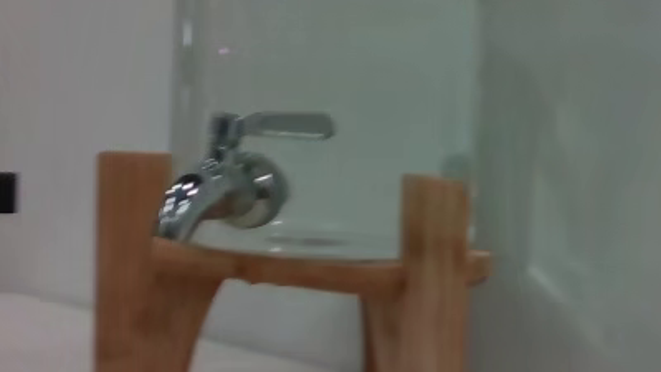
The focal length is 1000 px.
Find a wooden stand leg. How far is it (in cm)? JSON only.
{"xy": [149, 311], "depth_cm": 49.6}
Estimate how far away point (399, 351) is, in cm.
44.7
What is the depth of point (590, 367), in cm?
56.7
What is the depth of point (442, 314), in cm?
42.6
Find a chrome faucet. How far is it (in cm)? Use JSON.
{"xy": [237, 187], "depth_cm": 42.1}
